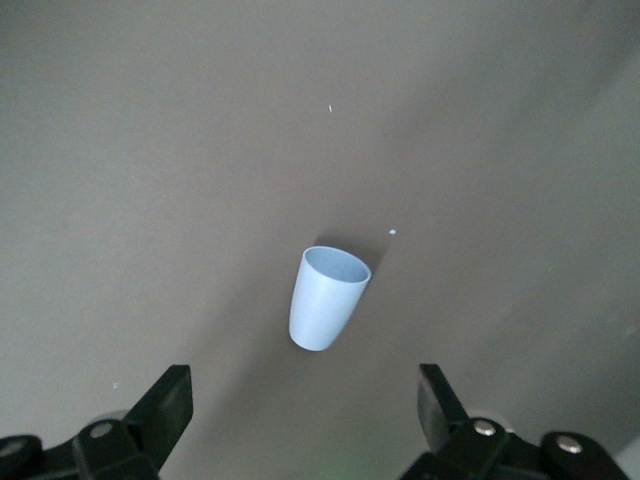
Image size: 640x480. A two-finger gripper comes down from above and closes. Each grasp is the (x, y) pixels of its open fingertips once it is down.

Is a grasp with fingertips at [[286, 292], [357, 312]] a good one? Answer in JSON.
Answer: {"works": true}

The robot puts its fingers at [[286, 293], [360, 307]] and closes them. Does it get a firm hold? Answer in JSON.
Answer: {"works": true}

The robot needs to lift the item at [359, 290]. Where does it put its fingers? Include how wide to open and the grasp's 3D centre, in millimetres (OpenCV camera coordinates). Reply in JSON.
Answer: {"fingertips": [[283, 294], [357, 315]], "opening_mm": 90, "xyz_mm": [-2, 73, 446]}

